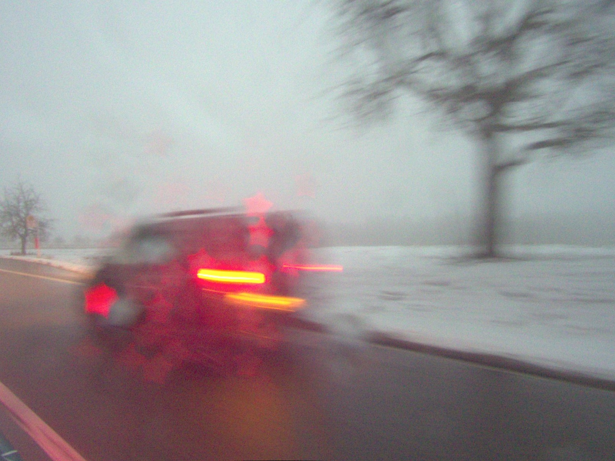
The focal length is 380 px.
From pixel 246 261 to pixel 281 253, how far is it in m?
0.34

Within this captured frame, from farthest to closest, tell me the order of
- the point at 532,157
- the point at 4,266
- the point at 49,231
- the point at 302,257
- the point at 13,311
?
1. the point at 49,231
2. the point at 4,266
3. the point at 532,157
4. the point at 13,311
5. the point at 302,257

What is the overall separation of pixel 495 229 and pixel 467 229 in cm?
59

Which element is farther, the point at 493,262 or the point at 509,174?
the point at 509,174

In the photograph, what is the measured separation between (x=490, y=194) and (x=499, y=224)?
2.41 feet

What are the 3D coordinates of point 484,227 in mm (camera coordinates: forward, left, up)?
(9406, -4168, 79)

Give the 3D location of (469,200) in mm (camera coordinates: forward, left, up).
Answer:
(9661, -3944, 704)

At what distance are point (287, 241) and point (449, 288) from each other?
5.89 m

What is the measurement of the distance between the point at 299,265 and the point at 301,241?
0.23 meters

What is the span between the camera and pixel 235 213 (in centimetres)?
406

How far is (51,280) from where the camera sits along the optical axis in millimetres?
14330

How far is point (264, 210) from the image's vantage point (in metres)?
3.87

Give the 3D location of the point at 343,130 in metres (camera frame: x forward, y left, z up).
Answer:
(1.95, -0.18, 0.49)

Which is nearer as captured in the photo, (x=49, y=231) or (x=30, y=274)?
(x=30, y=274)

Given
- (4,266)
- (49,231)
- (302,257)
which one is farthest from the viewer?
(49,231)

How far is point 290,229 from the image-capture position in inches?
143

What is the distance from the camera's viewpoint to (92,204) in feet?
9.29

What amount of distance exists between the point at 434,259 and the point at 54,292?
1079 cm

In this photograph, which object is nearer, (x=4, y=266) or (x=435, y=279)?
(x=435, y=279)

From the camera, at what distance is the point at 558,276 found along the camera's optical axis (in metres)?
7.68

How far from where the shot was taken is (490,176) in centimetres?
945

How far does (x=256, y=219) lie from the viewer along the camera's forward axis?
3841 mm

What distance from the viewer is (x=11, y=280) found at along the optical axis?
14.5 m
